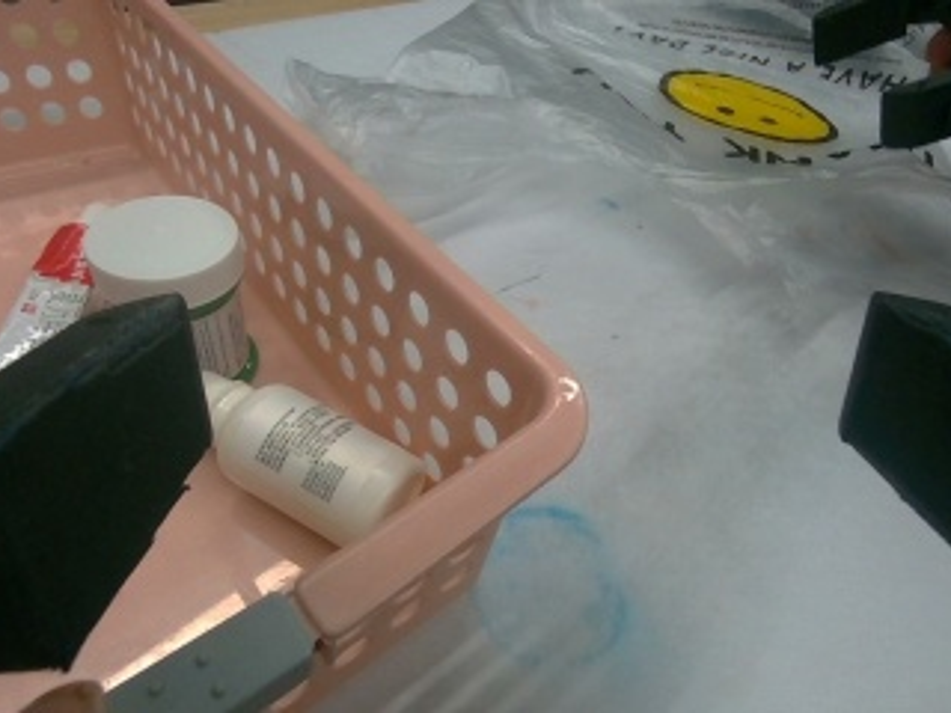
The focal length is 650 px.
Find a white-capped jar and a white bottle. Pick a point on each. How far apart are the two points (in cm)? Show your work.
White-capped jar: at (161, 245), depth ≈ 17.8 cm
White bottle: at (337, 476), depth ≈ 16.4 cm
Gap across the image ≈ 8.1 cm
Depth gap = 17.8 - 16.4 = 1.4 cm
Straight-line distance = sqrt(gap across the image^2 + depth gap^2) = sqrt(8.1^2 + 1.4^2) = 8.2 cm
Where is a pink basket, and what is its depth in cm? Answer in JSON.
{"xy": [69, 105], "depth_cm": 27.5}
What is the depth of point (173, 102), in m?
0.239
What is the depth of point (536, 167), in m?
0.336
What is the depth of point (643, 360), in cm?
25.2
